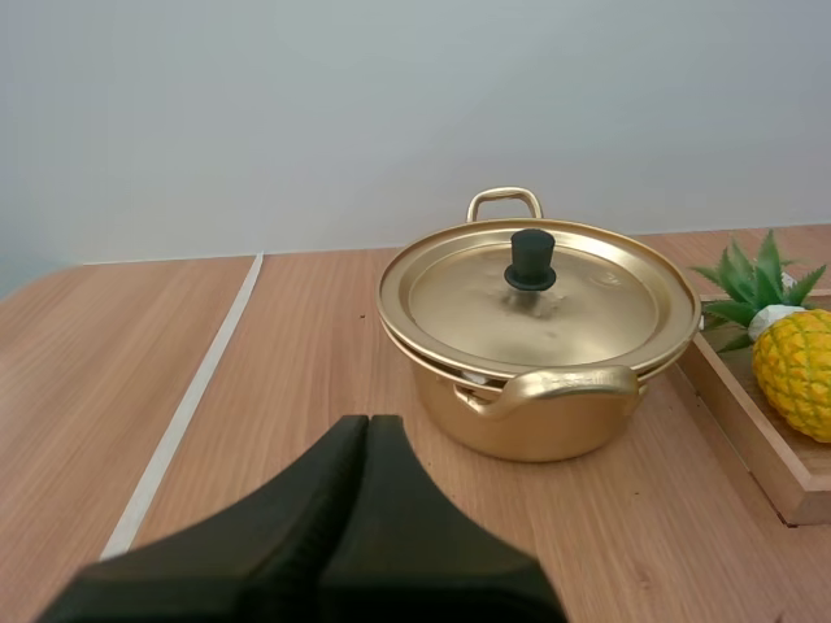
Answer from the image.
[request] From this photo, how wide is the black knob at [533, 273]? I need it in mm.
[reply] Close to 20 millimeters.
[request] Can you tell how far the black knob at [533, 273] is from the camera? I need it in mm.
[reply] The black knob at [533, 273] sits about 266 millimeters away.
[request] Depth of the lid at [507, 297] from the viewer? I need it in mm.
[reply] Looks like 266 millimeters.
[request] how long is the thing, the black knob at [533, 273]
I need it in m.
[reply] Somewhere around 0.032 meters.
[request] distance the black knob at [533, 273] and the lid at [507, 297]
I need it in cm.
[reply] That's roughly 1.9 centimeters.
